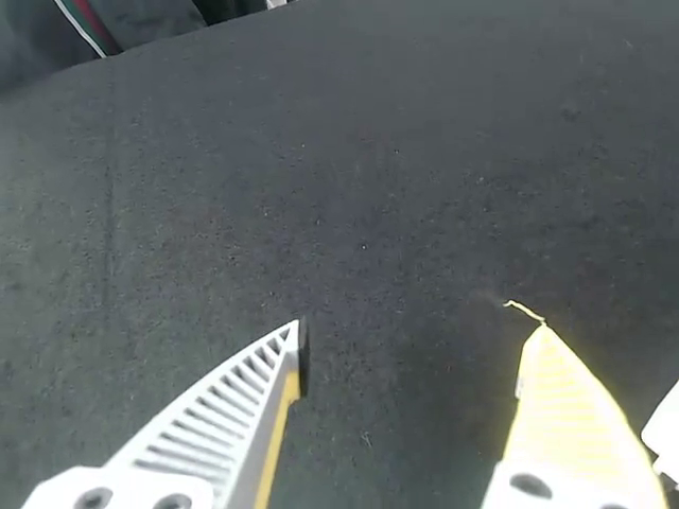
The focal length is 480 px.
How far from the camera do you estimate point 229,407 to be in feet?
0.31

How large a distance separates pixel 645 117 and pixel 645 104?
11 mm

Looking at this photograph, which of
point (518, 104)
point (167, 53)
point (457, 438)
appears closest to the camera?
point (457, 438)

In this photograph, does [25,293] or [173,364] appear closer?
[173,364]

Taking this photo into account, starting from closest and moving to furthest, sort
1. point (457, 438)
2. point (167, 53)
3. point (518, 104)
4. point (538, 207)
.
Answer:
point (457, 438) → point (538, 207) → point (518, 104) → point (167, 53)

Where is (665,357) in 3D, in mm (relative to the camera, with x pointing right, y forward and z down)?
(143, 205, 46)

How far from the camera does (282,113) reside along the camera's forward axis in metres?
0.33

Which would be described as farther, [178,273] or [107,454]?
[178,273]

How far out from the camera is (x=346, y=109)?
326 millimetres

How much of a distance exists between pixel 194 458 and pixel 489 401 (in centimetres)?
15.5

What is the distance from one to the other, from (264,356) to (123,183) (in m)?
0.24

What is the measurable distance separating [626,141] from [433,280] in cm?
14.4

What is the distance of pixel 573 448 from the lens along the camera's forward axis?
0.09 meters

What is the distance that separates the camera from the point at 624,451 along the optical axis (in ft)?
0.27

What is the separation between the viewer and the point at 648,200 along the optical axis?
0.25m

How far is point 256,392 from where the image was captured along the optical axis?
10.0cm

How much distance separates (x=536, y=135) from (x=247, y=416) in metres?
0.26

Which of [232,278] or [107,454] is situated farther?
[232,278]

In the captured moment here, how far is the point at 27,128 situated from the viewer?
366 millimetres

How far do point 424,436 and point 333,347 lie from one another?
0.185 feet

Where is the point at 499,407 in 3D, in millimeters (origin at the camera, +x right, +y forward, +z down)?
(72, 203, 67)

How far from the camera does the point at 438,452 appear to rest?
0.647ft

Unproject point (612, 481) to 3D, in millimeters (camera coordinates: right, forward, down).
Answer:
(45, 77, 37)
